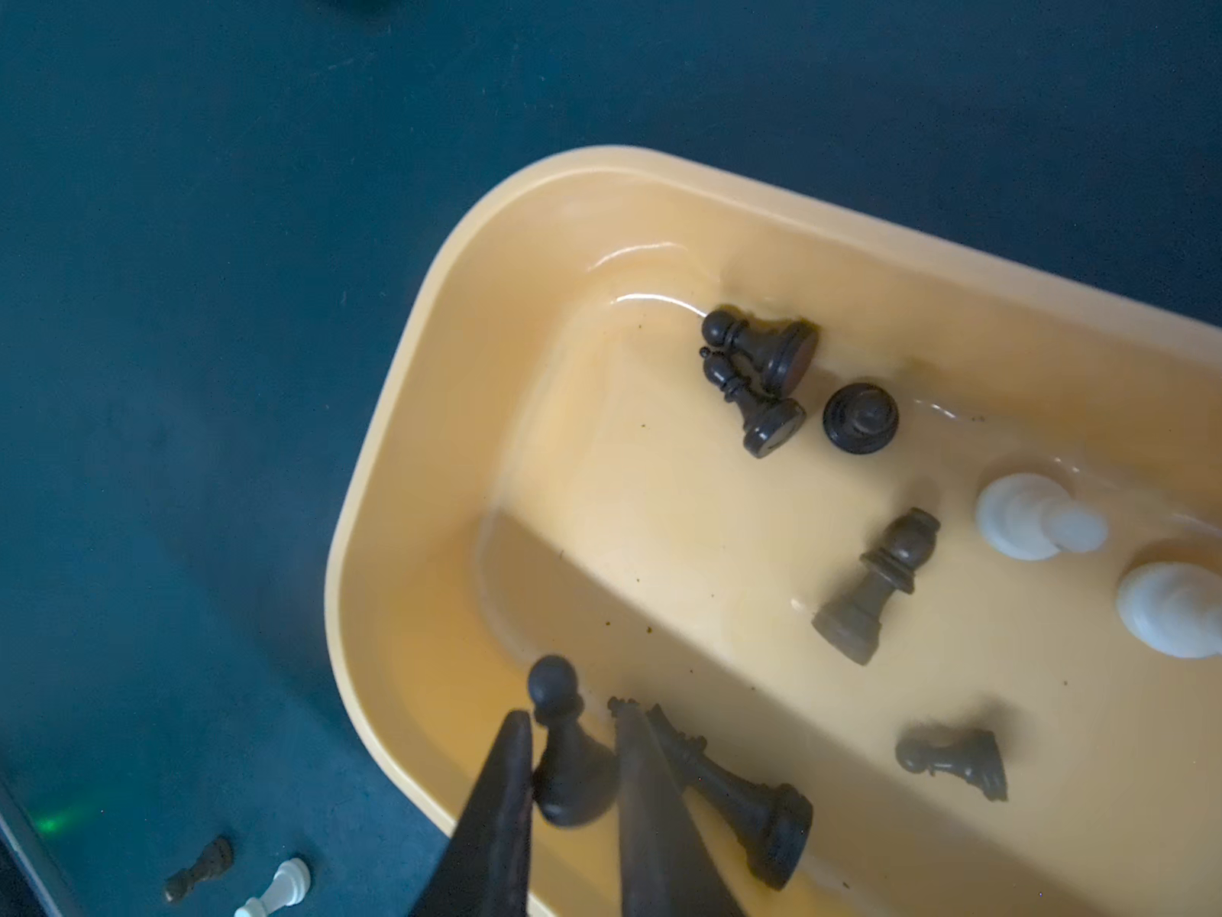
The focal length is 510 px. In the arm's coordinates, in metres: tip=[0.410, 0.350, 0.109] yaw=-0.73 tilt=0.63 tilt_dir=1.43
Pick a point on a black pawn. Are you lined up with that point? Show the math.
Black pawn: pixel (566, 761)
Where the gripper would land if lowered straight down: (559, 745)
Error right in the image ≈ 0.004 m
Error up in the image ≈ 0.003 m
Image right, in the arm's axes = (cos(yaw), sin(yaw)) = (cos(-0.73), sin(-0.73)) = (0.745, -0.667)
Image up, in the arm's axes = (-sin(yaw), cos(yaw)) = (0.667, 0.745)
Move = error right × image right + error up × image up = 0.004 × (0.745, -0.667) + 0.003 × (0.667, 0.745) = (0.005, 0.000) m
New position = tip + move = (0.410, 0.350) + (0.005, 0.000) = (0.415, 0.350) m
Length of the move = √(0.005² + 0.000²) = 0.005 m
Lined up (within 0.02 m)? 0.005 < 0.02, so yes
